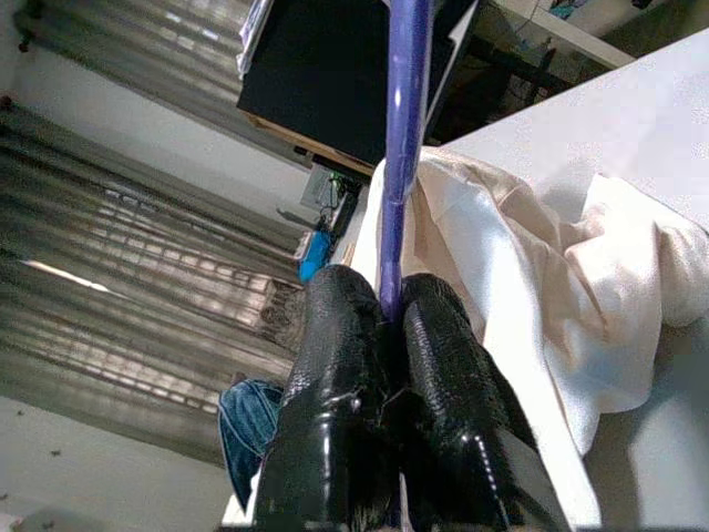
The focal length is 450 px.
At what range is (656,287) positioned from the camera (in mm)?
193

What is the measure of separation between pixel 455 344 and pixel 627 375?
0.167 m

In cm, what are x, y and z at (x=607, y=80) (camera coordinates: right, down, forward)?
(17.4, -12.3, 30.8)

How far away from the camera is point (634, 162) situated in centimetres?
25.0

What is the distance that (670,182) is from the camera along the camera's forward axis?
219mm

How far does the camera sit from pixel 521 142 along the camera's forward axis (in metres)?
0.409

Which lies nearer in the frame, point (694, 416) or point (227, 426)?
point (694, 416)

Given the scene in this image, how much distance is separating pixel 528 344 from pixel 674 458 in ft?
0.212

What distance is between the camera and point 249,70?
0.859m

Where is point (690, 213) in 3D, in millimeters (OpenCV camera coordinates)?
(151, -21, 201)

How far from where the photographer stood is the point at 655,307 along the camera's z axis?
0.192m

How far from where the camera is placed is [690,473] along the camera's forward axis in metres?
0.162

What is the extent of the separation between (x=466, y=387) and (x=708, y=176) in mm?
207

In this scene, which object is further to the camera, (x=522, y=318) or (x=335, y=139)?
(x=335, y=139)

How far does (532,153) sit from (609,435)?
0.250m

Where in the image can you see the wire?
(401, 133)

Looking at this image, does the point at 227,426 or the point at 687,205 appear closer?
the point at 687,205

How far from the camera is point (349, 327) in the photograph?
0.069 m
